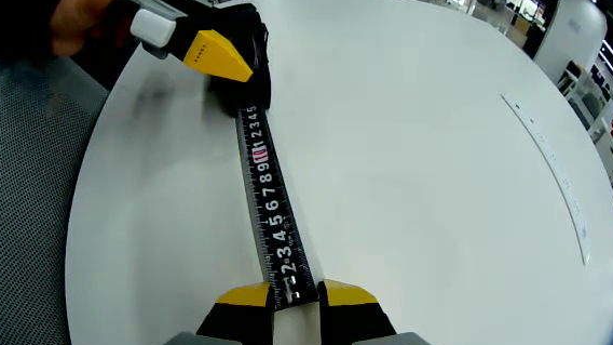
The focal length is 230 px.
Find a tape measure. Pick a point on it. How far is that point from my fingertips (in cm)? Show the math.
Where the fingertips would meet: at (295, 279), depth ≈ 12.5 cm
Tape measure: at (276, 234), depth ≈ 13.0 cm
Ahead = object depth - fingertip depth = 13.0 - 12.5 = 0.5 cm
Right of the fingertips ≈ -1.1 cm
Down from the fingertips ≈ -2.7 cm
Distance = sqrt(ahead^2 + right^2 + down^2) = sqrt(0.5^2 + (-1.1)^2 + (-2.7)^2) = 3.0 cm
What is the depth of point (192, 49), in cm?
13.3
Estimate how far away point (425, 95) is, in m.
0.210
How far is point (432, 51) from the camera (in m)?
0.272
